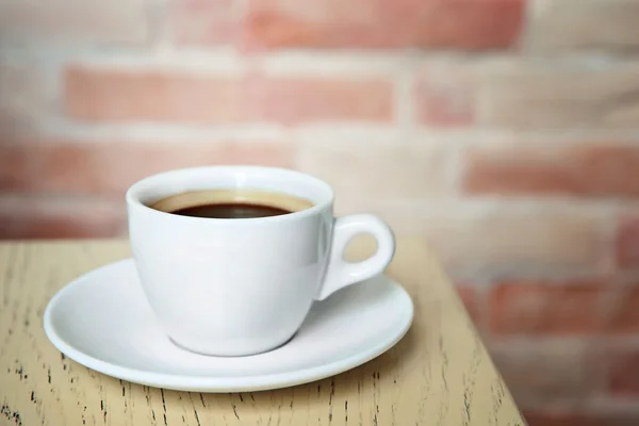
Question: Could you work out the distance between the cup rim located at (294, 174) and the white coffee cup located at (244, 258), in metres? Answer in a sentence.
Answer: The vector from the cup rim located at (294, 174) to the white coffee cup located at (244, 258) has a length of 0.076 metres.

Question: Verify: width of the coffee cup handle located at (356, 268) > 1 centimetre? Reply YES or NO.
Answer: YES.

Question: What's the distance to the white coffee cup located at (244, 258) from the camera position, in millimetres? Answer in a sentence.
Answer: Along the camera's viewing axis, the white coffee cup located at (244, 258) is 452 millimetres out.

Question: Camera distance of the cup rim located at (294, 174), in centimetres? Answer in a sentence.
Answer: From where the picture was taken, the cup rim located at (294, 174) is about 51.8 centimetres away.

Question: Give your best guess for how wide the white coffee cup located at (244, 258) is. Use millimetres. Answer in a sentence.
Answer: The real-world width of the white coffee cup located at (244, 258) is close to 74 millimetres.

